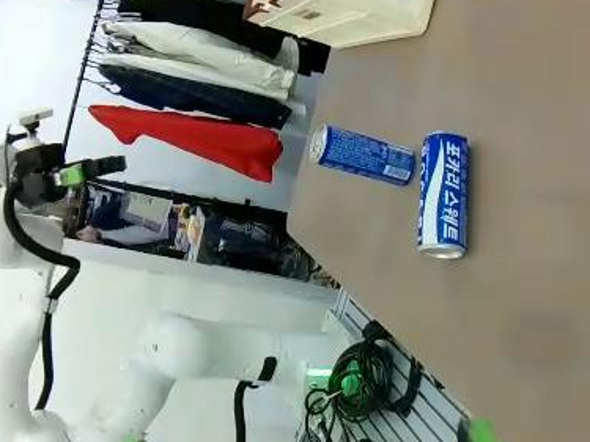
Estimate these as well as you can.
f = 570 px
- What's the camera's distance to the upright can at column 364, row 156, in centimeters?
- Estimated at 71.0cm.
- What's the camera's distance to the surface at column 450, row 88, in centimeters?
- Estimated at 68.6cm.
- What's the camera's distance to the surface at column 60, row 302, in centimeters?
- Estimated at 199.3cm.
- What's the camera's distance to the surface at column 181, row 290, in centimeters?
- Estimated at 213.5cm.
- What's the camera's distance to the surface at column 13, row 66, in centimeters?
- Estimated at 252.0cm.
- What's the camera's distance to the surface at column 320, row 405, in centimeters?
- Estimated at 103.0cm.
